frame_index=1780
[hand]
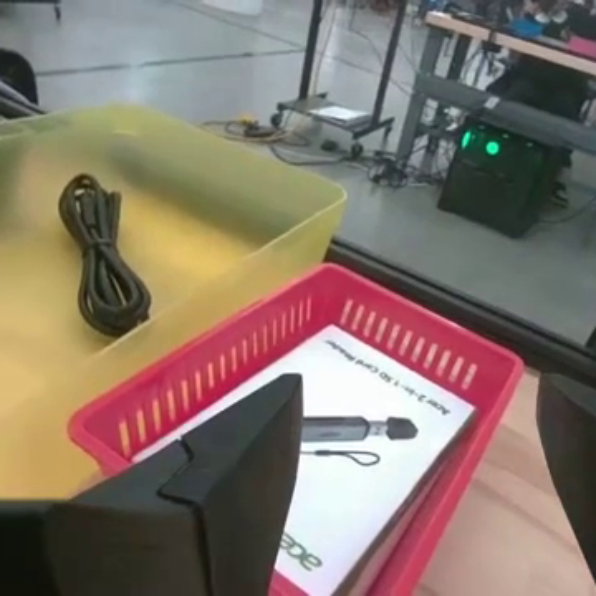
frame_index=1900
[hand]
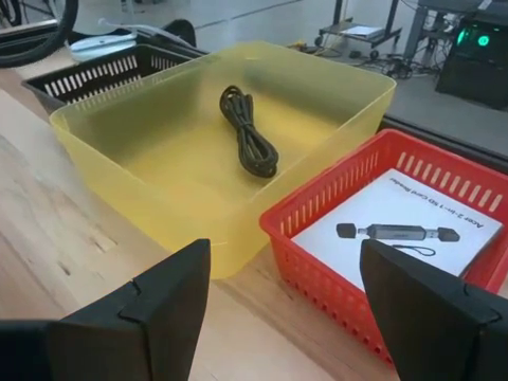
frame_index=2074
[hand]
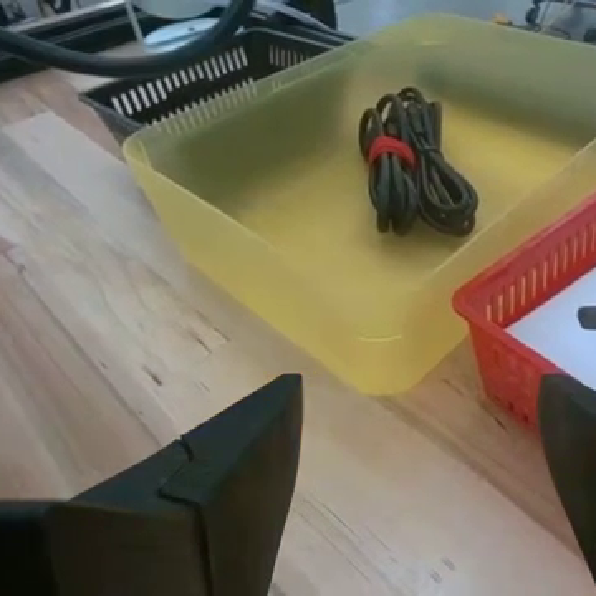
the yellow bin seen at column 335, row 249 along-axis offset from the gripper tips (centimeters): 20.0
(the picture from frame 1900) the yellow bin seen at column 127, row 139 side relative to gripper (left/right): left
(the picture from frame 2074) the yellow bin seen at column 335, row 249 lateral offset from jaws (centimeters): left by 3.2
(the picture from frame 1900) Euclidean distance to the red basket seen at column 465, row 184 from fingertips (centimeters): 19.9
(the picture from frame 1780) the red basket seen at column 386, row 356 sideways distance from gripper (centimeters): left by 0.4
